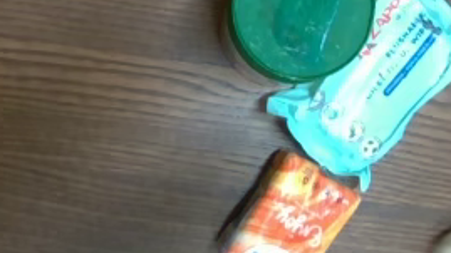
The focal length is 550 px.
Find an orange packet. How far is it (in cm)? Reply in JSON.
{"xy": [302, 208], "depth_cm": 30.9}
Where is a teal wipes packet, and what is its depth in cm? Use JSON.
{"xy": [349, 109], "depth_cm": 30.6}
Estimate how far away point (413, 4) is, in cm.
30.2
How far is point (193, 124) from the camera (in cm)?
33.1
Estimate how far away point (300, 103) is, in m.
0.308
